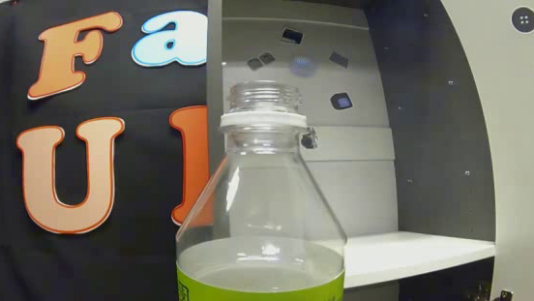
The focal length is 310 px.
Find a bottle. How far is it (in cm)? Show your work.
Pixel: (261, 235)
Edge pixels: (177, 273), (342, 273)
Size in pixels = 342 − 177 = 165 px
True size ≈ 5.6 cm
Depth = focal length × true size ÷ size in pixels = 310 × 5.6 ÷ 165 = 10.5 cm
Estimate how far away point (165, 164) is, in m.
0.691
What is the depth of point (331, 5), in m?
0.612
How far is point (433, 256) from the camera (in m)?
0.303
